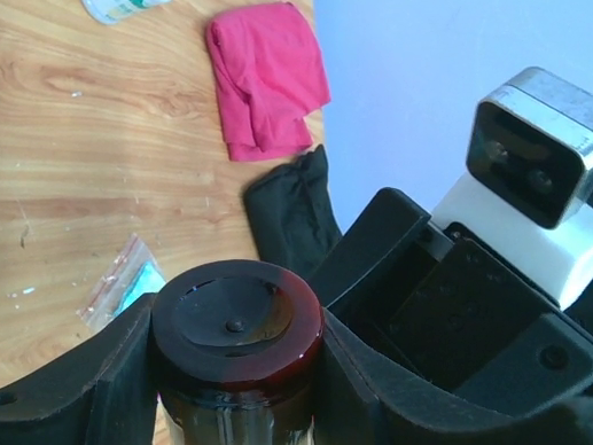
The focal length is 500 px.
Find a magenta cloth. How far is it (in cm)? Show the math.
Position in the image: (263, 47)
Endpoints: (257, 6), (283, 155)
Span in the image = √((283 - 257)² + (155 - 6)²) = 151 px
Real span ≈ 18.3 cm
Depth = focal length · real span / span in the image = 500 · 18.3 / 151 = 60.6 cm
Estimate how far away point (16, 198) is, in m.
0.324
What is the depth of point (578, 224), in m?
0.170
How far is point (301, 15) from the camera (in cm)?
66.4
